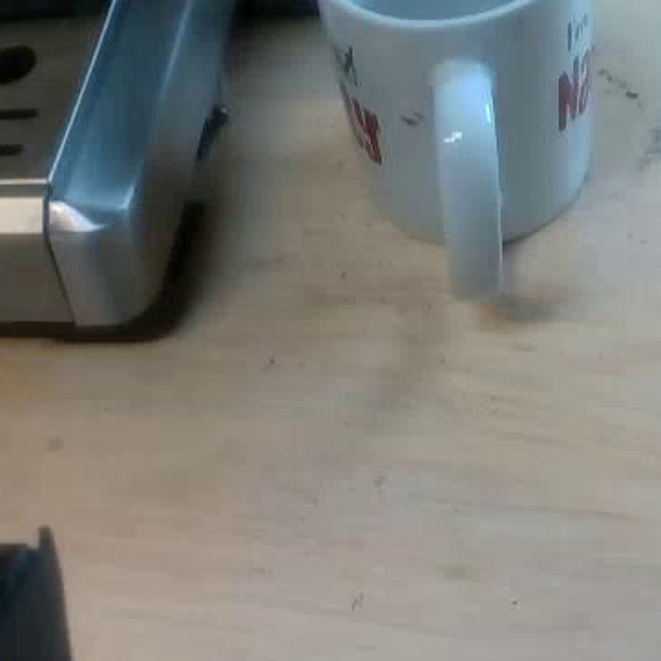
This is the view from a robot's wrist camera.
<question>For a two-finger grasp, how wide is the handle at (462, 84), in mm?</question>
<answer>My estimate is 16 millimeters.</answer>
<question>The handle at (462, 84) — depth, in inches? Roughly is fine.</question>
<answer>12 inches.</answer>
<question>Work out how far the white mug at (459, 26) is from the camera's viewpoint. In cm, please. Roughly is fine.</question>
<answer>30 centimeters.</answer>
